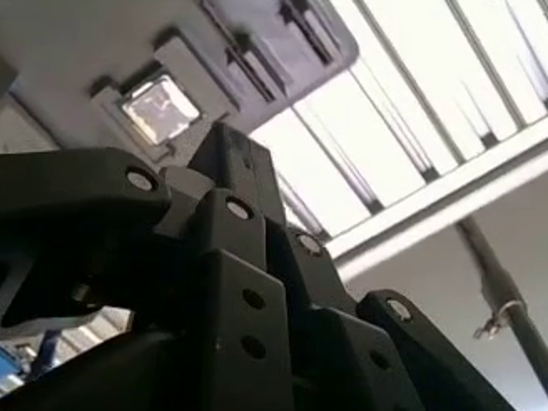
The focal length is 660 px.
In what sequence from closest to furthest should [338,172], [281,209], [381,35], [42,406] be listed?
[42,406] → [281,209] → [381,35] → [338,172]

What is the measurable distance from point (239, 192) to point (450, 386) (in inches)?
2.03

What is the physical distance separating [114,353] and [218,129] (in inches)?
3.41

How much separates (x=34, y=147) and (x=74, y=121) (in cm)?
3.1

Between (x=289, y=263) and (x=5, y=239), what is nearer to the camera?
(x=5, y=239)

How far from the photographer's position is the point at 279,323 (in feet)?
0.30

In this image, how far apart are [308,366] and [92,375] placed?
0.111ft

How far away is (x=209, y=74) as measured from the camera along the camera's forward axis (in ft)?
1.16

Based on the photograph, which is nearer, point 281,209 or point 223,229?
point 223,229

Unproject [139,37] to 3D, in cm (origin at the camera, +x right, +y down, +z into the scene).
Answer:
(-7.2, -9.0, 34.5)

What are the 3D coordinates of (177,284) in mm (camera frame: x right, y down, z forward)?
(-15, 12, 102)

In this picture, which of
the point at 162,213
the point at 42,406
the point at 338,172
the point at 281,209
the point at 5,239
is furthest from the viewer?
the point at 338,172

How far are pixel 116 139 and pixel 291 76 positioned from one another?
10.8 centimetres

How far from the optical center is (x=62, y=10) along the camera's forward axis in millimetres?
334

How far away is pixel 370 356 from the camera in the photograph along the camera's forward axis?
0.09 metres

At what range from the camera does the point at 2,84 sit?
0.33m

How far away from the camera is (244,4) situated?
0.34 meters

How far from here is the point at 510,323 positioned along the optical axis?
0.58 meters

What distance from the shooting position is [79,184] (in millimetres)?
99

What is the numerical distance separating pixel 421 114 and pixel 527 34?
7.0 centimetres

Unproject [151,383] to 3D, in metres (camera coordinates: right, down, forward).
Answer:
(-0.015, 0.021, 0.078)

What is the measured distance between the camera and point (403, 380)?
0.301 ft

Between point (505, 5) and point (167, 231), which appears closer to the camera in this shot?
point (167, 231)
